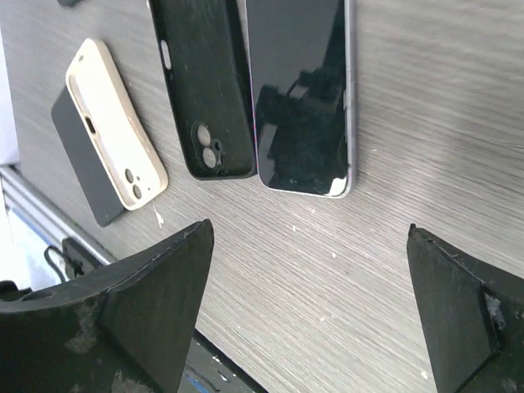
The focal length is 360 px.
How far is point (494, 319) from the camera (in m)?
0.078
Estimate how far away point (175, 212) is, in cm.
33.6
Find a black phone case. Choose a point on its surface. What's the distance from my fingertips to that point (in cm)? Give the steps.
Where the fingertips would meet: at (307, 234), depth ~ 14.9 cm
Black phone case: at (104, 201), depth ~ 38.8 cm
Forward = object depth - fingertip depth = 38.8 - 14.9 = 23.9 cm
Right of the fingertips ~ -22.4 cm
Down from the fingertips ~ -0.7 cm
Distance = sqrt(forward**2 + right**2 + down**2) = sqrt(23.9**2 + (-22.4)**2 + (-0.7)**2) = 32.8 cm
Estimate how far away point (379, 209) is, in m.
0.216
